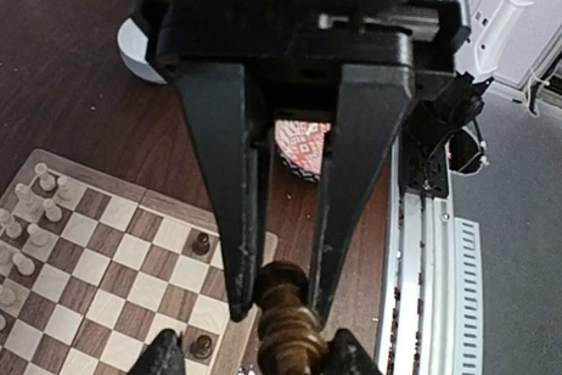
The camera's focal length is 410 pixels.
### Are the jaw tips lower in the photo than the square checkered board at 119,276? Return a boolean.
True

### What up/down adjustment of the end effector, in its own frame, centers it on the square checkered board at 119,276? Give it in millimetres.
down 175

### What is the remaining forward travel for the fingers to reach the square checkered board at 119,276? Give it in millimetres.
200

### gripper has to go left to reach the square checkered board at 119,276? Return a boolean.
True

